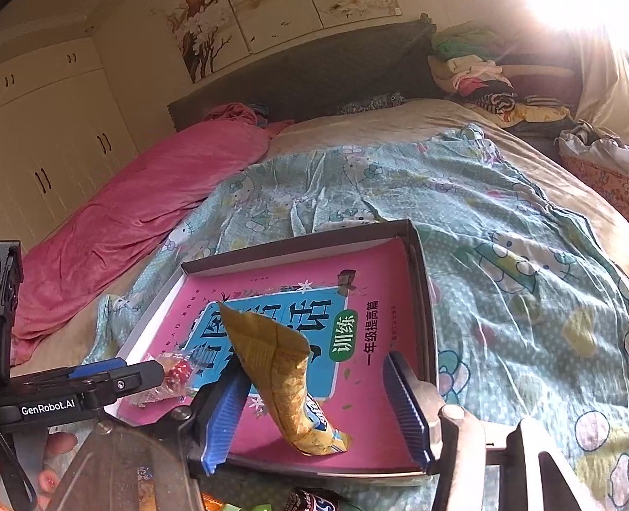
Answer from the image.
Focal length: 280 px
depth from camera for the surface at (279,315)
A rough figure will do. 25 cm
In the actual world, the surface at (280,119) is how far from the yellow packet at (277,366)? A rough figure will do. 210 cm
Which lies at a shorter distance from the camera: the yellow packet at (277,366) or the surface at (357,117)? The yellow packet at (277,366)
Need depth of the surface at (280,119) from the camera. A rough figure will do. 189 cm
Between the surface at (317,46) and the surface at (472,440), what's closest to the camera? The surface at (472,440)
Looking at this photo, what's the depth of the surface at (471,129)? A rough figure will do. 52 cm
